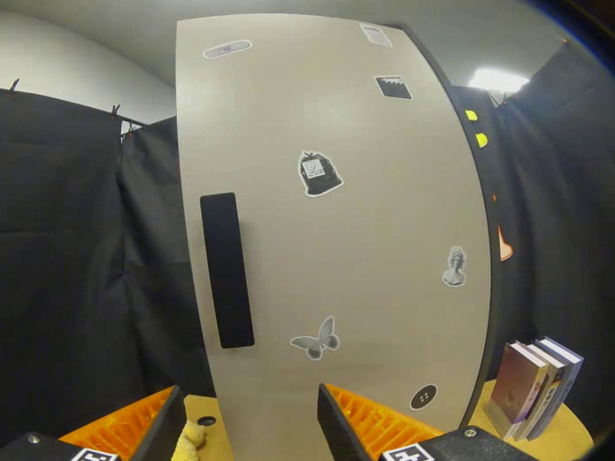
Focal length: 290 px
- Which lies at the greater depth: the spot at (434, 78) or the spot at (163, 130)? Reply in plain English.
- Checking the spot at (434, 78) against the spot at (163, 130), the farther from the camera turns out to be the spot at (163, 130).
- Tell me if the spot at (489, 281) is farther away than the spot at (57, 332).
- No
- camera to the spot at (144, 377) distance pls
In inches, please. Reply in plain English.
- By my estimate, the spot at (144, 377) is 32.1 in from the camera.
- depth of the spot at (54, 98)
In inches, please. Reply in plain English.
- Relative to the camera, the spot at (54, 98) sits at a depth of 28.5 in.
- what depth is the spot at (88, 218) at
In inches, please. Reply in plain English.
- Looking through the camera, the spot at (88, 218) is about 33.1 in away.
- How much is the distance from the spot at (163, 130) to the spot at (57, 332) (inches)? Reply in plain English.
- The spot at (163, 130) and the spot at (57, 332) sit about 41.7 in from each other.
